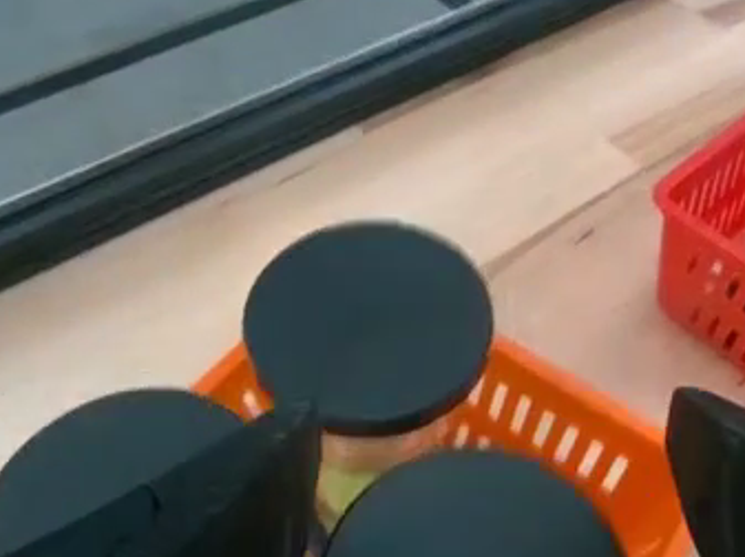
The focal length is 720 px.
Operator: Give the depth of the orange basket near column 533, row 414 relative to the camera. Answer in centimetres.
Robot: Approximately 18.5 centimetres.
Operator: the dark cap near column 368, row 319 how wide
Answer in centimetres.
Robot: Close to 4.4 centimetres.
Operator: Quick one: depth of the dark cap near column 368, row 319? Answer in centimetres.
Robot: Maybe 12.9 centimetres.
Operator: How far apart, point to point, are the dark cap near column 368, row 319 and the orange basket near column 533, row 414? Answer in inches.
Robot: They're about 2.8 inches apart.
